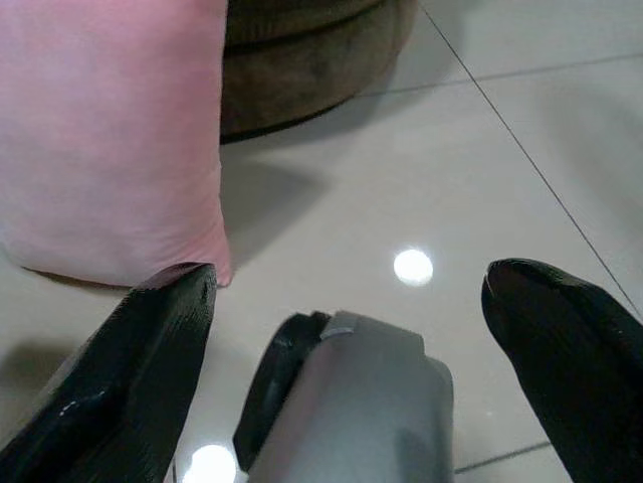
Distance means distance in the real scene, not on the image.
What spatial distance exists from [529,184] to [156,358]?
0.670 m

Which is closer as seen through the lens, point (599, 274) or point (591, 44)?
point (599, 274)

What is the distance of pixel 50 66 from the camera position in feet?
0.984

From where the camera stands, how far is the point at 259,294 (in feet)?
1.679

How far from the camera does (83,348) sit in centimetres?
6.4

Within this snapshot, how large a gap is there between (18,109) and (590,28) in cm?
103.0

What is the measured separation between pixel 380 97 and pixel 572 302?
724mm

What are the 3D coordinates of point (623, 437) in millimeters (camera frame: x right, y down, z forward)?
(47, 30, 62)

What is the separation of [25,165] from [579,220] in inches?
26.61

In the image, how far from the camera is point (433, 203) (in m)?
0.596

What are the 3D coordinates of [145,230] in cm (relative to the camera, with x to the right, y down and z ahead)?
(-16.9, -1.0, 40.1)

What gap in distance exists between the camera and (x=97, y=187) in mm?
360

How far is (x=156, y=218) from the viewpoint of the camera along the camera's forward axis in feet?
1.294

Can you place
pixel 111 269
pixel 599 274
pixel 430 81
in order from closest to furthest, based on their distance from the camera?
pixel 111 269
pixel 599 274
pixel 430 81

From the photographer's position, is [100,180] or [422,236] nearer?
[100,180]

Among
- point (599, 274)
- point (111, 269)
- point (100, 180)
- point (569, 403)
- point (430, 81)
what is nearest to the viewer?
point (569, 403)

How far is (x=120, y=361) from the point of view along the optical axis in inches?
2.39

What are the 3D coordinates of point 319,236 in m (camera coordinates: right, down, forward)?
(0.004, -0.005, 0.560)

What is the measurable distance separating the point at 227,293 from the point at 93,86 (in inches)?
11.01

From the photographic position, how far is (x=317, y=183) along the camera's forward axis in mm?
611

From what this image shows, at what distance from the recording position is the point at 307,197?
59.6cm

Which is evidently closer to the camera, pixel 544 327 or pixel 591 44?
pixel 544 327
